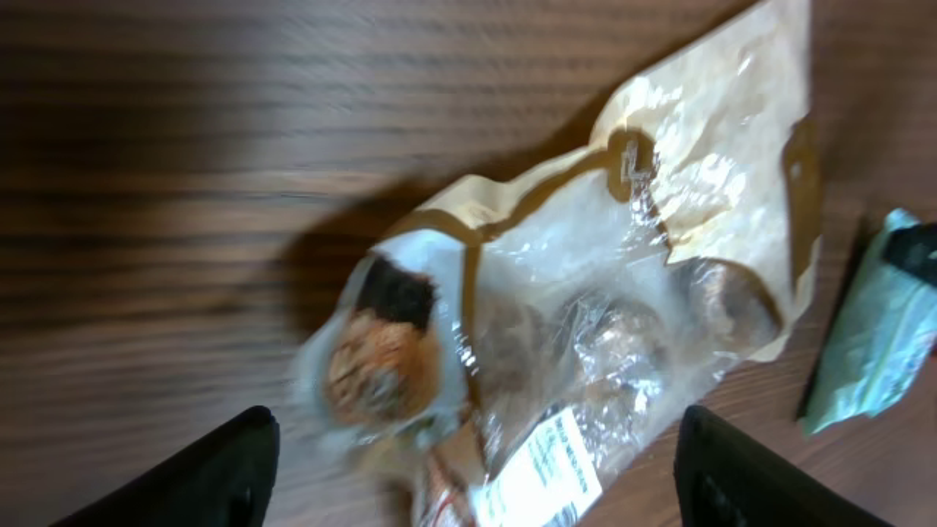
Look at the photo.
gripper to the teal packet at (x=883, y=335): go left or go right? right
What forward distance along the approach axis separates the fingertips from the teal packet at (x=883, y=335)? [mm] roughly 138 mm
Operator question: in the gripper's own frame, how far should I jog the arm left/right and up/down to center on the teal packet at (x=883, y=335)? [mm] right by 221 mm, down by 72 mm
